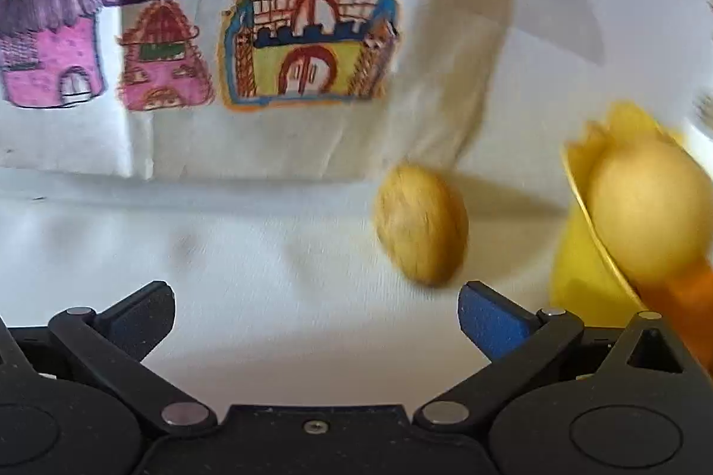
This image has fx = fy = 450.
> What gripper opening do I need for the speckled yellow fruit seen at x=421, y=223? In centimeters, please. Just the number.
5.7
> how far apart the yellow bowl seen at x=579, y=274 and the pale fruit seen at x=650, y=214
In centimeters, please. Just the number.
6.7
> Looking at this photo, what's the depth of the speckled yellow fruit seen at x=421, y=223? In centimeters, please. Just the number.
23.4
